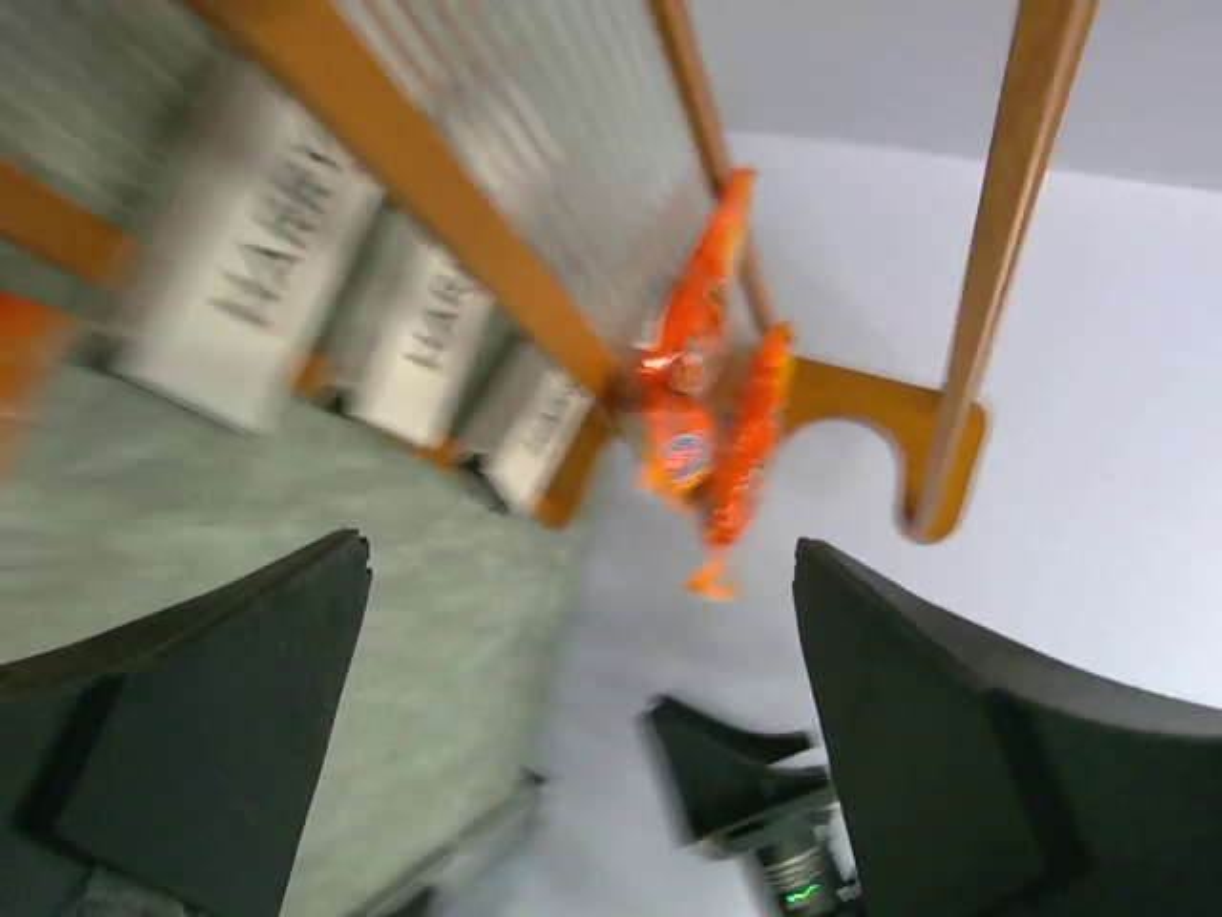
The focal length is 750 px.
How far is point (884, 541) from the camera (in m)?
0.669
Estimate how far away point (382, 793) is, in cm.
56.7
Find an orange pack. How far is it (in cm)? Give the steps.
Location: (753, 438)
Opposite edges: (704, 596), (785, 323)
Size in the image = sqrt((785 - 704)^2 + (596 - 323)^2) = 285 px
Real size ≈ 17.3 cm
Distance from the camera = focal length * real size / size in the image = 750 * 17.3 / 285 = 45.5 cm
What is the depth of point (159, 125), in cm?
24.6
